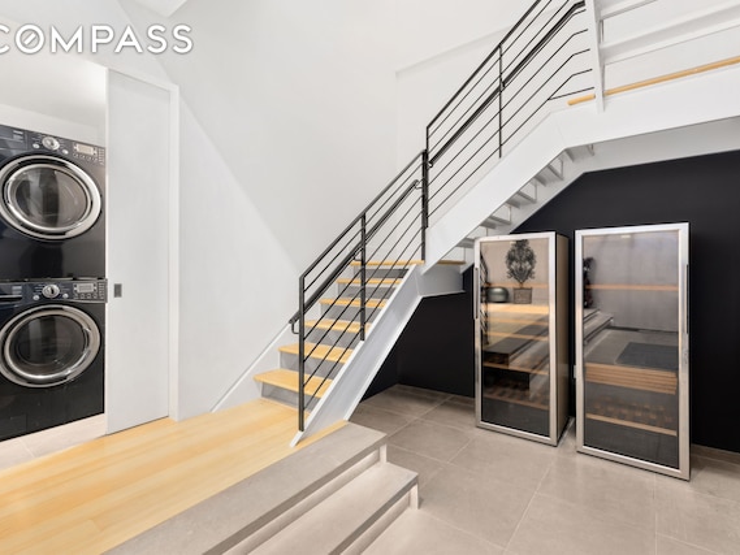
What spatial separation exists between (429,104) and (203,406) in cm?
403

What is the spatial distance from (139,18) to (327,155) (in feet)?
5.86

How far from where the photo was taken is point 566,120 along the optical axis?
2.48 m

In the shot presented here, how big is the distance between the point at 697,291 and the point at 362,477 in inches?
117

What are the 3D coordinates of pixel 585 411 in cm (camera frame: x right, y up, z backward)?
(172, -106, -286)

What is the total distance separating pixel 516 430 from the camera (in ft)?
10.4

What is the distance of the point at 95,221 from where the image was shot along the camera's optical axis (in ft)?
9.39

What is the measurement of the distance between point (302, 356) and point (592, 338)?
2265 millimetres

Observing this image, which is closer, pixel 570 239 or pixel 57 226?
pixel 57 226

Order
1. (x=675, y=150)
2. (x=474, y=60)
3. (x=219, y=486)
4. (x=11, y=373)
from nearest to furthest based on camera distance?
1. (x=219, y=486)
2. (x=11, y=373)
3. (x=675, y=150)
4. (x=474, y=60)

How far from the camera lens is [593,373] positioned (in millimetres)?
2873

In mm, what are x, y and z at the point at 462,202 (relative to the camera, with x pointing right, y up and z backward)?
(742, 605, -2904)

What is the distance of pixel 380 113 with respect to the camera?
4.51 meters

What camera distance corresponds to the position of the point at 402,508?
2162 mm

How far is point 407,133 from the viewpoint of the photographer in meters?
4.62

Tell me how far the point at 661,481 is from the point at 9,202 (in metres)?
4.80

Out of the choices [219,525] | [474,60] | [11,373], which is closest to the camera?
[219,525]

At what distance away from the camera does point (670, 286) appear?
2588 millimetres

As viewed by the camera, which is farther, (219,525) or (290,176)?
(290,176)

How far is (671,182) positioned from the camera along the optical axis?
2.98 meters

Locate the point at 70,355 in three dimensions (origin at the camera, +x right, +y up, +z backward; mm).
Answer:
(-2230, -582, -2747)

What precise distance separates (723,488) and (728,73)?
8.41 ft

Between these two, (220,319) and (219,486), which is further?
(220,319)
